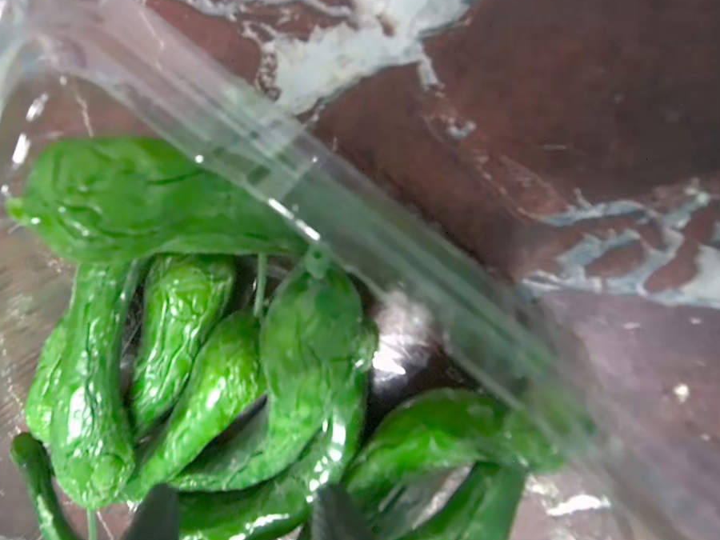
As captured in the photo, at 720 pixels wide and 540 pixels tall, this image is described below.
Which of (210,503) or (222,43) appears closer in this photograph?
(222,43)

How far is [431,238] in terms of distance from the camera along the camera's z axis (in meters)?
0.12

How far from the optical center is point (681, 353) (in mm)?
125

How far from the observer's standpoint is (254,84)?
0.12 metres

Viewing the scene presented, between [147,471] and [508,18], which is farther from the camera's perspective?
[147,471]

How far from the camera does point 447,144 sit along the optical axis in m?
0.12

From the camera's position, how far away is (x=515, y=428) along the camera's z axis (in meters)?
0.12

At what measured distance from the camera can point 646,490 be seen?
14.0 cm

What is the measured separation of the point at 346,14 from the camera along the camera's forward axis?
0.352 feet

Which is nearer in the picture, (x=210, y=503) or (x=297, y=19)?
(x=297, y=19)

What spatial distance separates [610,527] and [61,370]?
131 millimetres

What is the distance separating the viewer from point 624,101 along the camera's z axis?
0.11 metres

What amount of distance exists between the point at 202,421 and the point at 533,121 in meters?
0.09

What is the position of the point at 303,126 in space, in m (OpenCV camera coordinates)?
(-0.013, -0.030, 0.118)

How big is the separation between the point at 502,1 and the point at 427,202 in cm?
3.9

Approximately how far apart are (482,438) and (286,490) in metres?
0.04

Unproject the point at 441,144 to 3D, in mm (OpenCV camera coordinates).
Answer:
(16, -25, 115)

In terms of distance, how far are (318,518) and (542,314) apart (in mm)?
62

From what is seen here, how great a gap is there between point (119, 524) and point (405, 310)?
0.436 feet

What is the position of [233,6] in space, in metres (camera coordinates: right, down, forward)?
(-0.027, -0.054, 0.110)

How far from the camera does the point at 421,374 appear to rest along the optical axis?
139 millimetres
